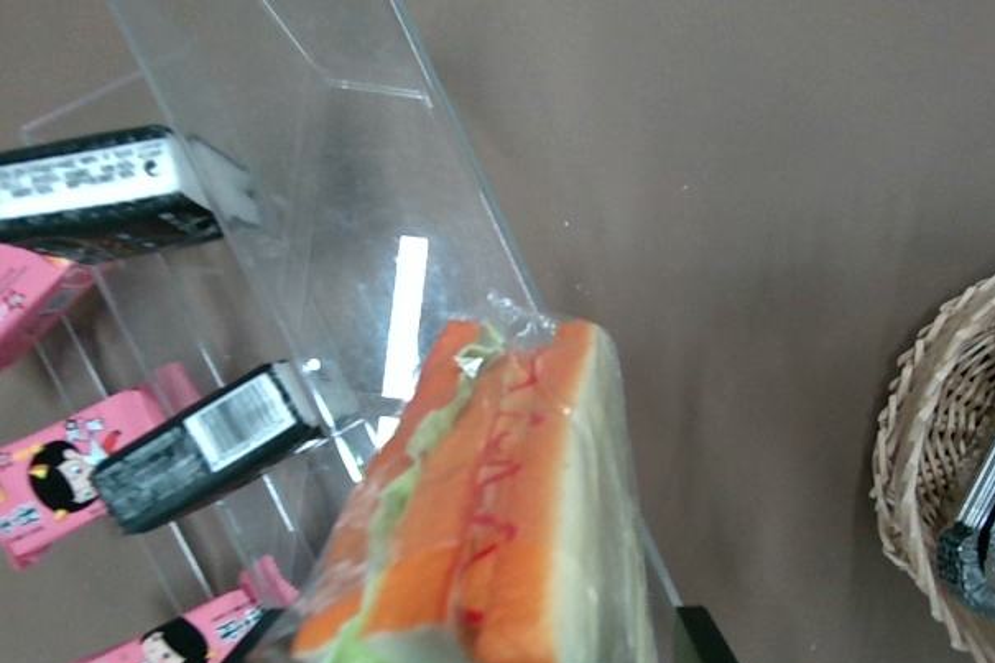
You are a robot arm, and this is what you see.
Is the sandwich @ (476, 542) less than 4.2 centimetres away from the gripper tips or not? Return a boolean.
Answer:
false
